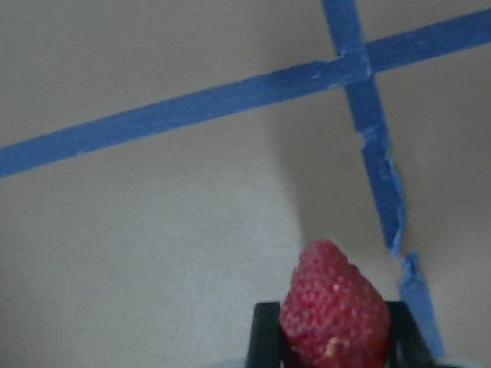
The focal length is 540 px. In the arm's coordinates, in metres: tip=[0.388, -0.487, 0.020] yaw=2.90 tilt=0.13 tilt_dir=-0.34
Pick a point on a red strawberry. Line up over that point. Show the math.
Red strawberry: pixel (335, 322)
Spot straight below the gripper: (330, 335)
Error right in the image: about 0.003 m
Error up in the image: about 0.014 m
Image right, in the arm's axes = (cos(yaw), sin(yaw)) = (cos(2.90), sin(2.90)) = (-0.971, 0.239)
Image up, in the arm's axes = (-sin(yaw), cos(yaw)) = (-0.239, -0.971)
Move = error right * image right + error up * image up = 0.003 * (-0.971, 0.239) + 0.014 * (-0.239, -0.971) = (-0.006, -0.013) m
Goal = tip + move = (0.388, -0.487) + (-0.006, -0.013) = (0.382, -0.500) m
Distance to move = sqrt((-0.006)^2 + (-0.013)^2) = 0.014 m
Lined up already (within 0.02 m)? 0.014 < 0.02, so yes
